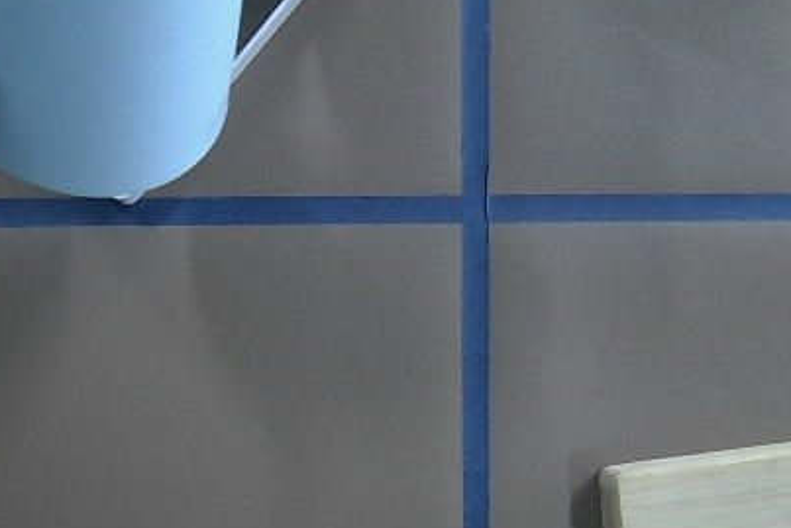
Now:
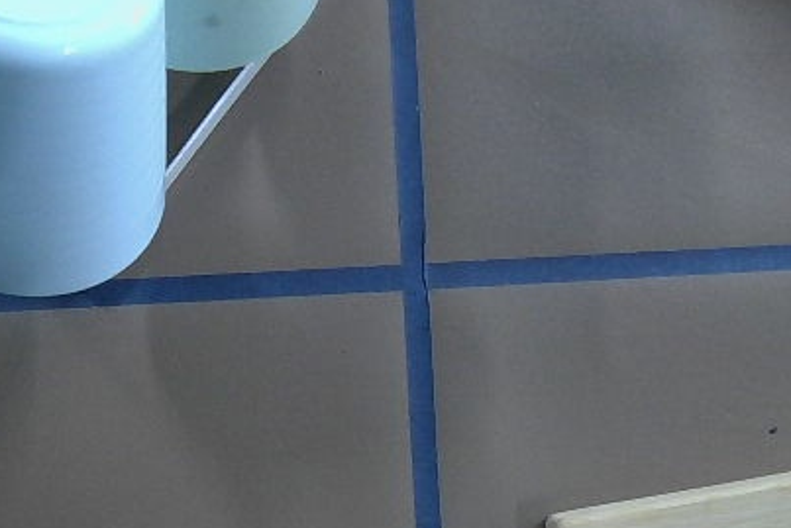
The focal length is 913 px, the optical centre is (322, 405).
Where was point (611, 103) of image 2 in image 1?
[693, 31]
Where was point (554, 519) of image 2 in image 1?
[610, 471]
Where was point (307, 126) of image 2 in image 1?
[368, 41]
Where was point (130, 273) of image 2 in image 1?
[177, 189]
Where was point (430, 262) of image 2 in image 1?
[493, 193]
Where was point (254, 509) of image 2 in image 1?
[295, 447]
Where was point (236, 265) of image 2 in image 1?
[287, 188]
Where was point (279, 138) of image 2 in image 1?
[339, 52]
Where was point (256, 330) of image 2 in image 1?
[305, 258]
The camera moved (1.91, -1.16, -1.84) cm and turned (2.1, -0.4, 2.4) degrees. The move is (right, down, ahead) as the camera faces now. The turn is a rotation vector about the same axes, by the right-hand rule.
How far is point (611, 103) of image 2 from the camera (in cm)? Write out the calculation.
Match in image 1: (693, 31)
Lens distortion: small
With the camera's turn undone = (693, 31) rotated by (-2.1, 0.4, -2.4) degrees = (680, 53)
Shift in x = 680 - 611 = 69 px
Pixels from centre = 680 - 322 = 358 px
Depth = (focal length * move right - pixels from centre * move ahead) / shift = (913 * 1.91 - 358 * (-1.84)) / 69 = (1743.83 - (-658.72)) / 69 = 2402.55 / 69 = 34.8 cm
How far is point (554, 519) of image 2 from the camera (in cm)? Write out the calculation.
Match in image 1: (610, 471)
Lens distortion: small
With the camera's turn undone = (610, 471) rotated by (-2.1, 0.4, -2.4) degrees = (621, 493)
Shift in x = 621 - 554 = 67 px
Pixels from centre = 621 - 322 = 299 px
Depth = (focal length * move right - pixels from centre * move ahead) / shift = (913 * 1.91 - 299 * (-1.84)) / 67 = (1743.83 - (-550.16)) / 67 = 2293.99 / 67 = 34.2 cm
